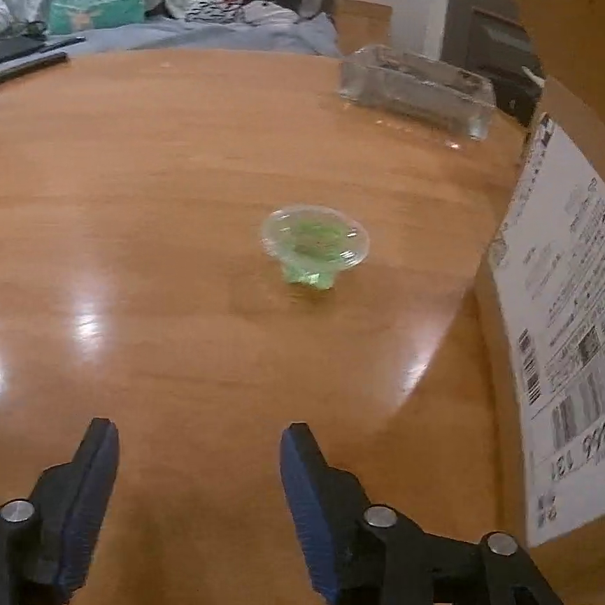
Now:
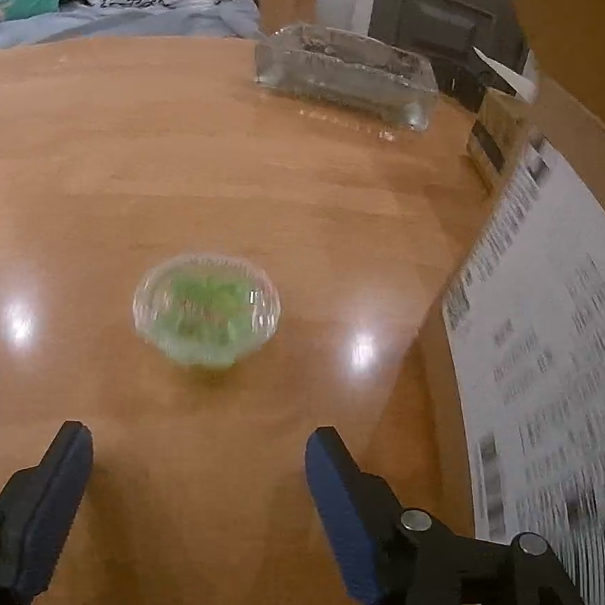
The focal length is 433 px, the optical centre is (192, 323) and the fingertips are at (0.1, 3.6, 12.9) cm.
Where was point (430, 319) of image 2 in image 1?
[480, 271]
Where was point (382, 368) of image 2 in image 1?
[440, 318]
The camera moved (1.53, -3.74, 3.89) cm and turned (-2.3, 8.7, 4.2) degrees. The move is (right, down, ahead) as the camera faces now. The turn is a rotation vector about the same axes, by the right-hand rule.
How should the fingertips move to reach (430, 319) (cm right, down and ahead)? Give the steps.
Same point in image 1: (480, 271)
Lens distortion: too large to triangulate
Depth: about 14.0 cm
Right of the camera: about 8.6 cm
Down from the camera: about -0.2 cm
Offset = (right, down, depth) - fingertips = (8.6, -0.2, 14.0) - (0.1, 3.6, 12.9) = (8.5, -3.8, 1.1) cm
Between the fingers? no
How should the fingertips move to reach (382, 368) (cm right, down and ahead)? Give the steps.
Same point in image 1: (440, 318)
Lens distortion: too large to triangulate
Depth: about 14.9 cm
Right of the camera: about 7.0 cm
Down from the camera: about 1.6 cm
Offset = (right, down, depth) - fingertips = (7.0, 1.6, 14.9) - (0.1, 3.6, 12.9) = (6.9, -2.0, 2.0) cm
Between the fingers? no
